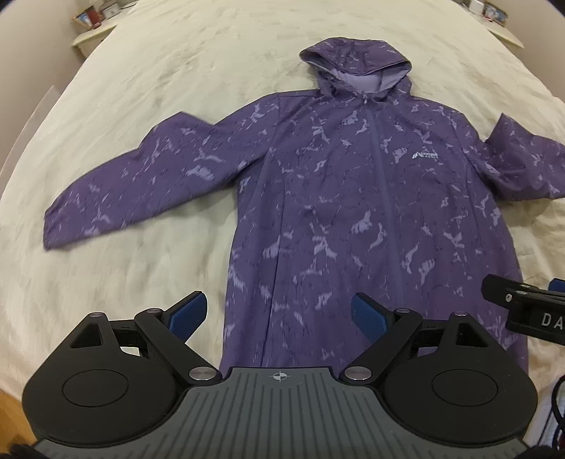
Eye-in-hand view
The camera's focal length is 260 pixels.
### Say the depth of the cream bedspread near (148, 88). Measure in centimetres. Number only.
45.4

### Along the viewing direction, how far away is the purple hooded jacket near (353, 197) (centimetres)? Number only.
35.0

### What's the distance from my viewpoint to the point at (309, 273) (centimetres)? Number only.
30.5

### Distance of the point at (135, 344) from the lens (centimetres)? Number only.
8.5

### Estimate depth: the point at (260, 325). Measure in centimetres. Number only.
28.1

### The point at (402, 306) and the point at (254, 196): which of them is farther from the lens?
point at (254, 196)

